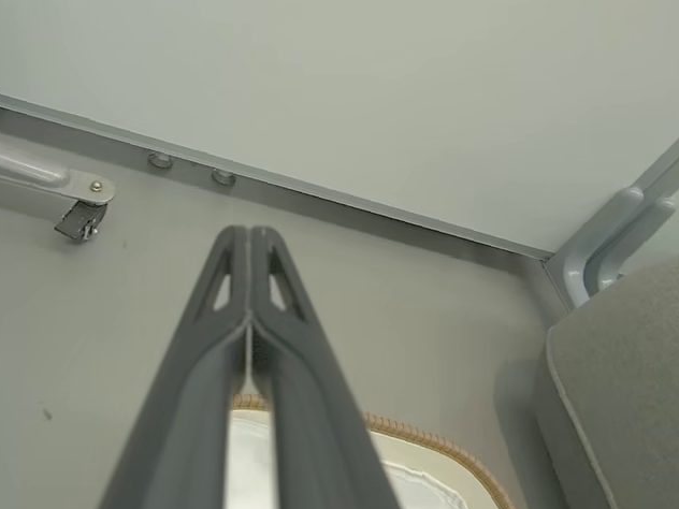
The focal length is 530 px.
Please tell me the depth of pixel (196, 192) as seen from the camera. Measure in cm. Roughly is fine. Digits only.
77
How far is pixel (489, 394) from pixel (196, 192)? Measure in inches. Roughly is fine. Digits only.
20
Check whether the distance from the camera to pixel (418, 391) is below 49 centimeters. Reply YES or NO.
NO
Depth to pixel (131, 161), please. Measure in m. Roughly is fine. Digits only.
0.75
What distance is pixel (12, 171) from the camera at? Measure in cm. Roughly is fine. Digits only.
53
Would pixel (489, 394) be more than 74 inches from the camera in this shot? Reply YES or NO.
NO
